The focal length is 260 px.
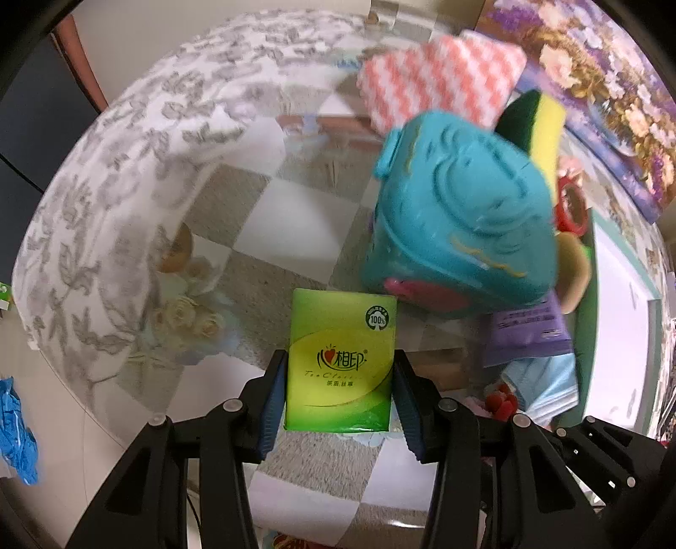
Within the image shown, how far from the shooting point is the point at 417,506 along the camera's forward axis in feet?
0.388

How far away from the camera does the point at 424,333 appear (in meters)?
0.141

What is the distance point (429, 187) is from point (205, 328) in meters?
0.133

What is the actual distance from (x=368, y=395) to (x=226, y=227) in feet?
0.413

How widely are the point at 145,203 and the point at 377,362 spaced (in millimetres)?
193

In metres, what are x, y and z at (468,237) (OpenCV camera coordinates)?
(0.042, -0.017, 0.074)

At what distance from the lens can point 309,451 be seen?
0.124 meters

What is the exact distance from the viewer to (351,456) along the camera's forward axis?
125 mm

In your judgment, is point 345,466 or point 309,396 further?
point 345,466

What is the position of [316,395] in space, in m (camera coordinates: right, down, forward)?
(-0.008, 0.044, 0.101)

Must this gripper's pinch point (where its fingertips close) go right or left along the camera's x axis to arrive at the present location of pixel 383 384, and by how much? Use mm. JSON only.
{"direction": "right", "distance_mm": 20}

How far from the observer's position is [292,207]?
6.06 inches

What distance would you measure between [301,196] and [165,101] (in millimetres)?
215

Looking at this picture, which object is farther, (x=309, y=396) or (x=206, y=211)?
(x=206, y=211)

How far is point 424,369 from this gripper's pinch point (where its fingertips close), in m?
0.052

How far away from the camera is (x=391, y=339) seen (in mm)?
106

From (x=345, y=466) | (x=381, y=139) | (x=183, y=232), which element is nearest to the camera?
(x=345, y=466)

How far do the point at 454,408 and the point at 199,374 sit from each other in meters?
0.131

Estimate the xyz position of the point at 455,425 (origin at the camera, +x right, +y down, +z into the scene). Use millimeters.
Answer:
(36, 41, 65)

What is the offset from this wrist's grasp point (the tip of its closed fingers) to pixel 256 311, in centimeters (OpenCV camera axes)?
(-4.4, -2.3, 0.9)

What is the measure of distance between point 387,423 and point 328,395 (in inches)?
1.18

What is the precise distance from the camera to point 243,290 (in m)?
0.141

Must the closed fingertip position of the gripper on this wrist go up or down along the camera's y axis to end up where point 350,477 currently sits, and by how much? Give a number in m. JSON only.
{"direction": "down", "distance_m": 0.074}

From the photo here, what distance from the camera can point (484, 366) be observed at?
13.8cm

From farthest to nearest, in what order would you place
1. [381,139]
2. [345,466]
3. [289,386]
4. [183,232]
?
[381,139]
[183,232]
[345,466]
[289,386]

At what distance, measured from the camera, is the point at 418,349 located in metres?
0.139
